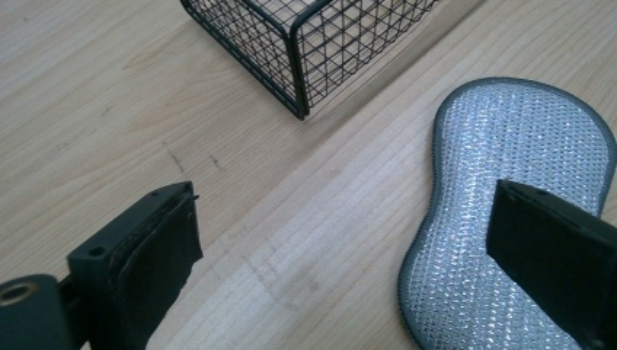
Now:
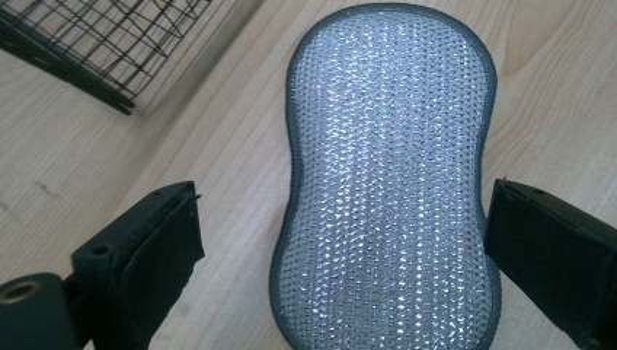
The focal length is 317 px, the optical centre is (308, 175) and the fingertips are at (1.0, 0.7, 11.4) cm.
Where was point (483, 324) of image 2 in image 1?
out of view
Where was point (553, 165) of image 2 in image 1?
out of view
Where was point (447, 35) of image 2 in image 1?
[577, 112]
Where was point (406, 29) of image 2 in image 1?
[543, 101]
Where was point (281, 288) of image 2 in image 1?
[411, 284]
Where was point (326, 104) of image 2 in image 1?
[469, 144]
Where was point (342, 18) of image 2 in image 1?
[488, 83]
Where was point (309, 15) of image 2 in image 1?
[453, 77]
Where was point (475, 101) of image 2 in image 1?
[599, 166]
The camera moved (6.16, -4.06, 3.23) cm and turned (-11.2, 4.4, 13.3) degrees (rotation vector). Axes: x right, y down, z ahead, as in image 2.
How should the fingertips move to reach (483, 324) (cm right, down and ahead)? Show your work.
Match in image 1: out of view, so can't triangulate
Depth by eye ≈ 13.3 cm
Right of the camera = (x - centre x) * depth / focal length = (483 - 308) * 13.3 / 317 = 7.3 cm
Down from the camera = (y - centre y) * depth / focal length = (324 - 175) * 13.3 / 317 = 6.3 cm
Offset = (right, down, depth) - fingertips = (7.3, 6.3, 13.3) - (1.0, 0.7, 11.4) = (6.3, 5.6, 1.9) cm
Is that point where the fingertips would close? no
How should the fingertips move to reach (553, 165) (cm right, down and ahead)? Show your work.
Match in image 1: out of view, so can't triangulate
Depth by eye ≈ 15.1 cm
Right of the camera = (x - centre x) * depth / focal length = (553 - 308) * 15.1 / 317 = 11.7 cm
Down from the camera = (y - centre y) * depth / focal length = (165 - 175) * 15.1 / 317 = -0.5 cm
Offset = (right, down, depth) - fingertips = (11.7, -0.5, 15.1) - (1.0, 0.7, 11.4) = (10.7, -1.2, 3.7) cm
Is that point where the fingertips would close? no
